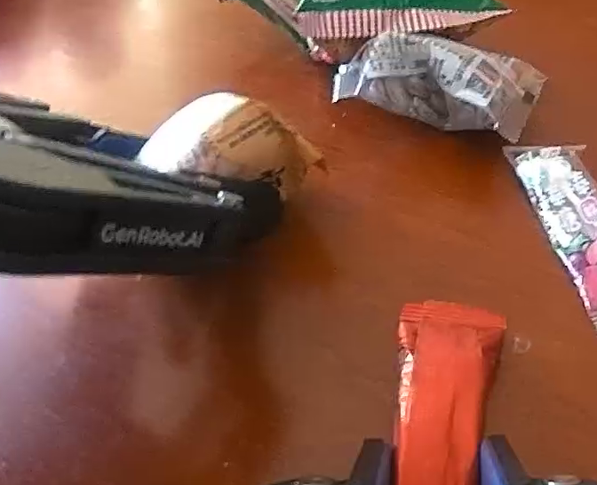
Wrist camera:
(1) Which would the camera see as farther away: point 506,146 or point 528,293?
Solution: Point 506,146
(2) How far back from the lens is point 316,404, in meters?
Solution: 0.193 metres
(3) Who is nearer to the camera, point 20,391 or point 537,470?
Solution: Point 537,470
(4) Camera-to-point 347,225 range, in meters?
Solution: 0.250 metres
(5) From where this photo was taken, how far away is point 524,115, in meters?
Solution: 0.263 metres
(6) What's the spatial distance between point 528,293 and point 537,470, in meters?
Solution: 0.068 metres
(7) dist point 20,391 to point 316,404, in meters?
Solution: 0.104 metres
